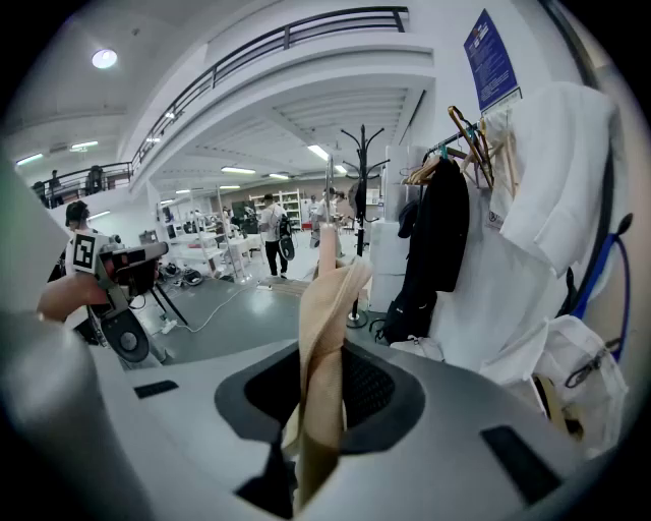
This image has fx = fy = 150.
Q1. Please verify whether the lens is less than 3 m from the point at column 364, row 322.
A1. Yes

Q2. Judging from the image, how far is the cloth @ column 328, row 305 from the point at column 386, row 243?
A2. It's about 1.39 m.

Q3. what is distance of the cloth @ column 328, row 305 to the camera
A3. That's 0.09 m.

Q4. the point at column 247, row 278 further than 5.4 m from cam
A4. No

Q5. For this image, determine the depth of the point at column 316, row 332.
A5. The point at column 316, row 332 sits about 0.09 m away.

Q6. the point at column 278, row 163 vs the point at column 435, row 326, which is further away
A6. The point at column 278, row 163 is more distant.

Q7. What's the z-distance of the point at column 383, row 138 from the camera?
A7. About 2.84 m.

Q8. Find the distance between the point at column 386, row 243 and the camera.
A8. The depth is 1.35 m.

